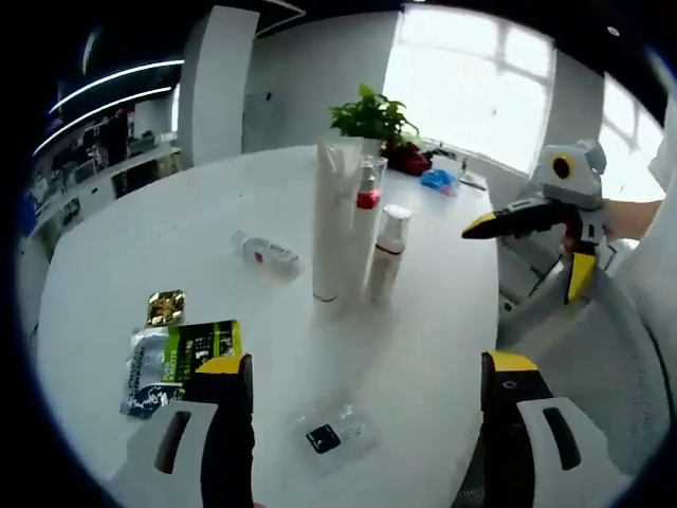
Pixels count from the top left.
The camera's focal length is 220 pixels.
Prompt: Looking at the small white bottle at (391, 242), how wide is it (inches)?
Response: 1.1 in

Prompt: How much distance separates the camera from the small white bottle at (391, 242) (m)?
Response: 0.225 m

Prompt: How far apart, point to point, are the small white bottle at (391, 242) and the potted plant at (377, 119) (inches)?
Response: 32.4 in

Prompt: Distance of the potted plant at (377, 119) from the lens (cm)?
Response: 81.0 cm

